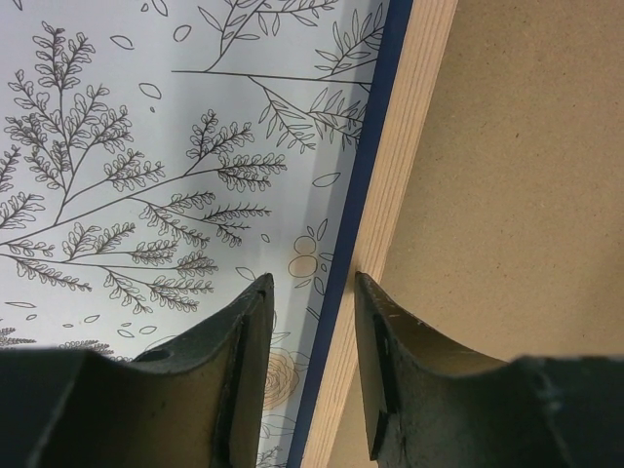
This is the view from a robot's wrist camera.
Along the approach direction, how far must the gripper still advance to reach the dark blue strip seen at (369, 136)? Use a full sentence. Along where the gripper points, the separation between its tips and the dark blue strip seen at (369, 136) is 3.7 centimeters.
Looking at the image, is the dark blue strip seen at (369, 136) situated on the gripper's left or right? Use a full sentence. Aligning the TCP with the dark blue strip seen at (369, 136) requires a shift to the right.
